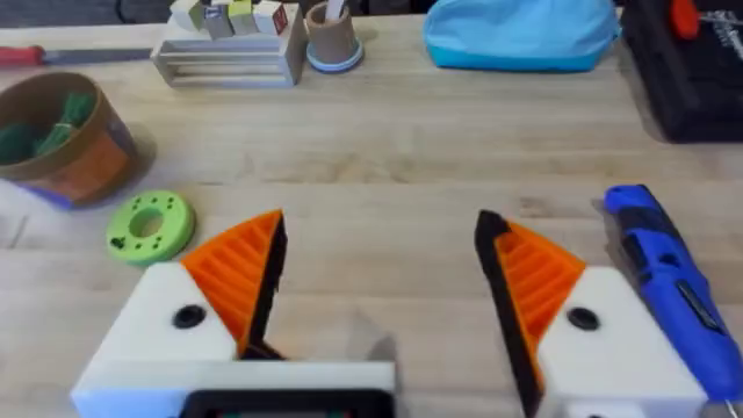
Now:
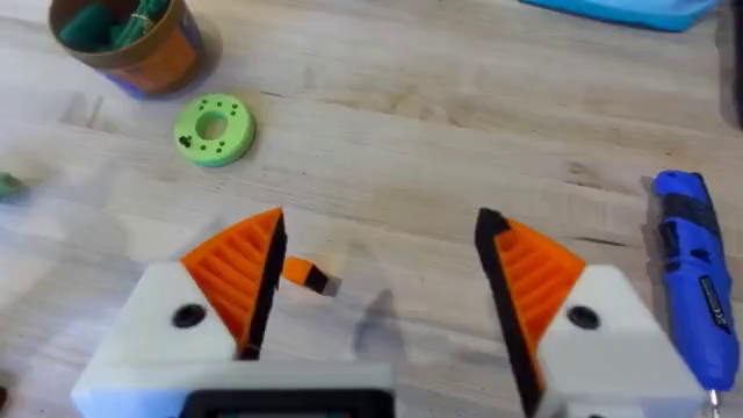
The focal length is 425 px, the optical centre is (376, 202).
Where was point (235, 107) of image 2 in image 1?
[171, 200]
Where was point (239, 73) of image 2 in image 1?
[175, 170]
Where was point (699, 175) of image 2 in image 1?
[644, 186]
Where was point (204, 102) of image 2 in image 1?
[138, 201]
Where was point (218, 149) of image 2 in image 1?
[155, 244]
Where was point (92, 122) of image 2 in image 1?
[15, 242]
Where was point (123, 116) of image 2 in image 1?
[50, 231]
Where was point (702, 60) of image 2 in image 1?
[613, 91]
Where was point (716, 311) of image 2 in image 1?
[703, 314]
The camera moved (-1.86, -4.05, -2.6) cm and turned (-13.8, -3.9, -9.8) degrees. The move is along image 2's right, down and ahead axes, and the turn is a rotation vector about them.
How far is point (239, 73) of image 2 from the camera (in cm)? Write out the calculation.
Same point in image 1: (175, 170)
Lens distortion: small
Corrected for the turn = (175, 170) rotated by (13.8, 3.9, 9.8) degrees = (216, 33)
Shift in y = 33 − 73 = -40 px
Pixels from centre = 33 − 202 = -169 px
Depth = (focal length × move down − pixels from centre × move ahead) ÷ shift = (425 × (-4.05) − (-169) × (-2.6)) ÷ (-40) = (-1721.25 − 439.4) ÷ (-40) = -2160.65 ÷ (-40) = 54.0 cm
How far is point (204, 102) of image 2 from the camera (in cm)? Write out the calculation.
Same point in image 1: (138, 201)
Lens distortion: small
Corrected for the turn = (138, 201) rotated by (13.8, 3.9, 9.8) degrees = (178, 60)
Shift in y = 60 − 102 = -42 px
Pixels from centre = 60 − 202 = -142 px
Depth = (focal length × move down − pixels from centre × move ahead) ÷ shift = (425 × (-4.05) − (-142) × (-2.6)) ÷ (-42) = (-1721.25 − 369.2) ÷ (-42) = -2090.45 ÷ (-42) = 49.8 cm
